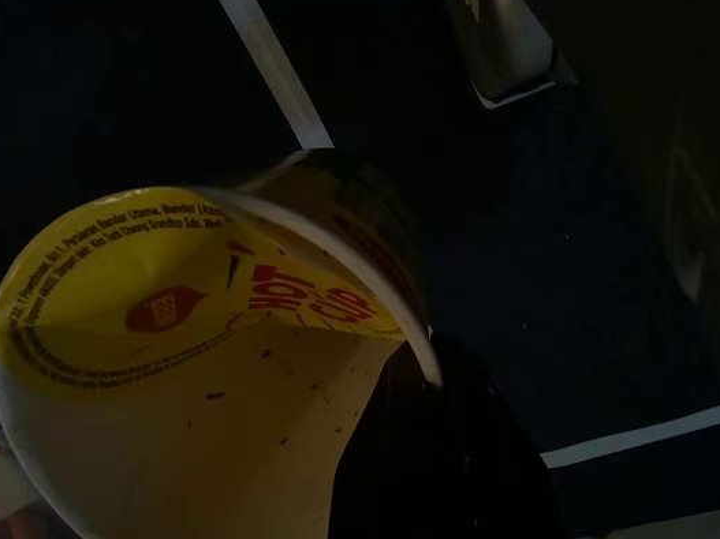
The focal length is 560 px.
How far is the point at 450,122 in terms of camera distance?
19.79 inches

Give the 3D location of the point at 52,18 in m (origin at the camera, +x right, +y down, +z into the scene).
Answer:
(-0.271, -0.222, 0.508)

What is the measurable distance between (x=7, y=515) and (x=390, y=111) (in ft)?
2.48

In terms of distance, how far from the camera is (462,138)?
508 millimetres

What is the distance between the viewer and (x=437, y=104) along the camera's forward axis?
49.7cm

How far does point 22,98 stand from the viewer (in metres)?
0.54

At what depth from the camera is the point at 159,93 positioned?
0.52 meters

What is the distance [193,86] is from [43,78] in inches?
5.62

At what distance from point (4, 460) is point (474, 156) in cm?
73.8

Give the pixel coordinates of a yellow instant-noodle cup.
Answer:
(201,397)

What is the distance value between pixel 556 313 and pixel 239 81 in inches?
15.54

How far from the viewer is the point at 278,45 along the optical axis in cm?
49.4

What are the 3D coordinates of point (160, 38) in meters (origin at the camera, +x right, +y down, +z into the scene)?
(-0.176, -0.204, 0.504)

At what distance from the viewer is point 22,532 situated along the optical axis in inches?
30.32

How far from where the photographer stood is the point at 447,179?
52.8 cm
